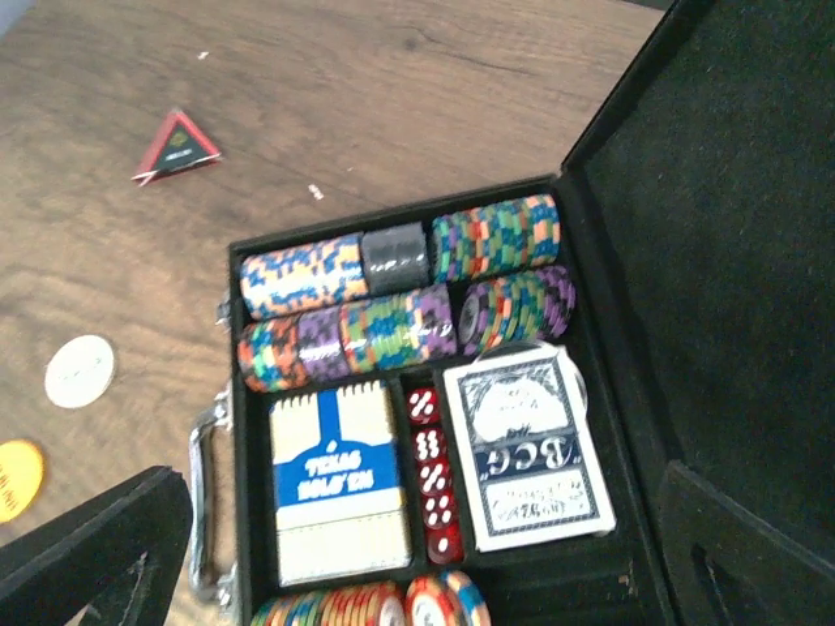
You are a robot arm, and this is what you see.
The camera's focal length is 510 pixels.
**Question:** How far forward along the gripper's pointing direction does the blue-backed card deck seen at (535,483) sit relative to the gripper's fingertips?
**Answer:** 116 mm

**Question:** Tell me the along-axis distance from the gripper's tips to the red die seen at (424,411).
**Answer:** 153 mm

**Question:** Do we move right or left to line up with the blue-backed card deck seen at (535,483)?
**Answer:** right

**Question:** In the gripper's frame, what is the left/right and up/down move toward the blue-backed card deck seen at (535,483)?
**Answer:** right 55 mm, down 107 mm

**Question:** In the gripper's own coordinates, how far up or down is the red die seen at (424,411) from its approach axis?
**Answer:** down 92 mm

